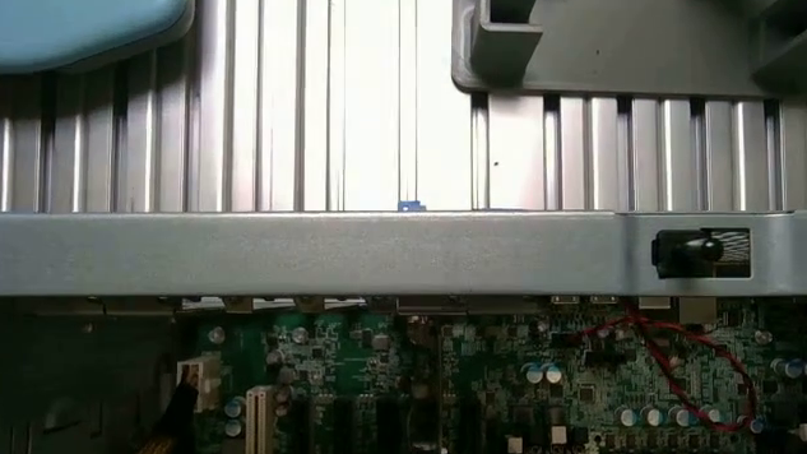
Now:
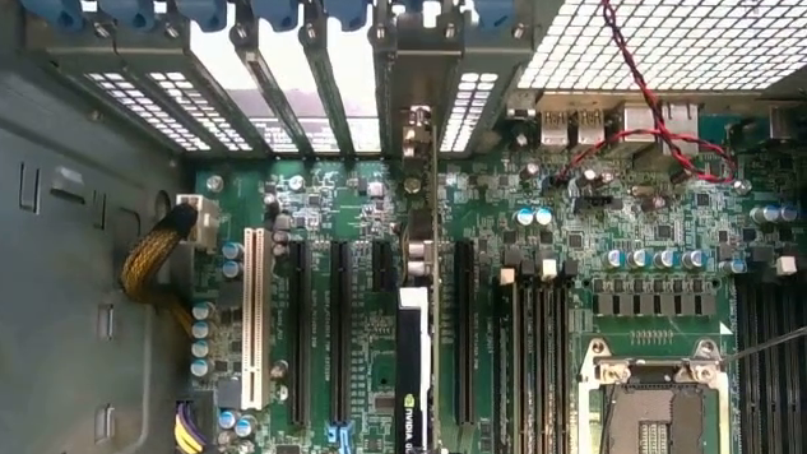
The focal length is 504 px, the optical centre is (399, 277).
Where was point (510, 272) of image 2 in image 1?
[518, 441]
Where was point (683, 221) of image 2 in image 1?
[700, 373]
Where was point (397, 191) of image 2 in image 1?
[402, 343]
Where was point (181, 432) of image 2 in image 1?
out of view
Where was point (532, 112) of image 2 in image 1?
hidden
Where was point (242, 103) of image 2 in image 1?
hidden
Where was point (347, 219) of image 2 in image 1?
[351, 373]
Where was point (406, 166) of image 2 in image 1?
[410, 328]
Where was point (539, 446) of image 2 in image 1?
out of view
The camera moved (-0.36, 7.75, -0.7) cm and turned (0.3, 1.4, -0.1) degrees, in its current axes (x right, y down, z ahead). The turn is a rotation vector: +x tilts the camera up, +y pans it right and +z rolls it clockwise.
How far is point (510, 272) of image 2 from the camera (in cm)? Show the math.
Same point in image 1: (518, 441)
Lens distortion: small
Without the rotation = (518, 441) rotated by (-0.3, -1.4, 0.1) degrees = (505, 443)
Parallax in y = 443 − 272 = 171 px
Pixels from centre = 443 − 277 = 166 px
Depth = (focal length × move down − pixels from centre × move ahead) ÷ parallax = (504 × 7.75 − 166 × (-0.7)) ÷ 171 = (3906 − (-116.2)) ÷ 171 = 4022.2 ÷ 171 = 23.5 cm
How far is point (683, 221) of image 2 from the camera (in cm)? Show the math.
Same point in image 1: (700, 373)
Lens distortion: small
Without the rotation = (700, 373) rotated by (-0.3, -1.4, 0.1) degrees = (684, 375)
Parallax in y = 375 − 221 = 154 px
Pixels from centre = 375 − 277 = 98 px
Depth = (focal length × move down − pixels from centre × move ahead) ÷ parallax = (504 × 7.75 − 98 × (-0.7)) ÷ 154 = (3906 − (-68.6)) ÷ 154 = 3974.6 ÷ 154 = 25.8 cm
